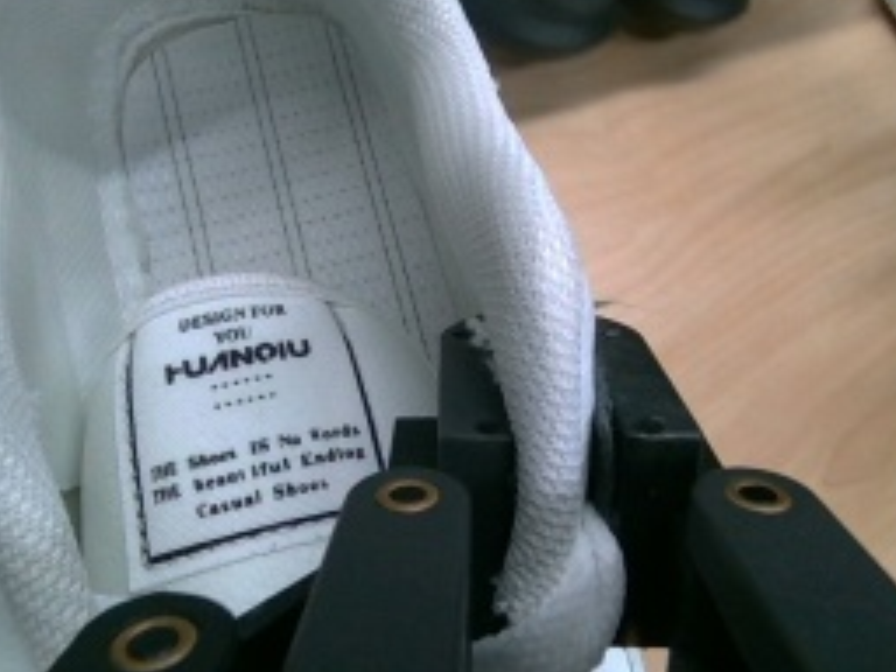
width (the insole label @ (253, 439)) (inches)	1.4
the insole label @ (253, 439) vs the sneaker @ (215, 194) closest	insole label
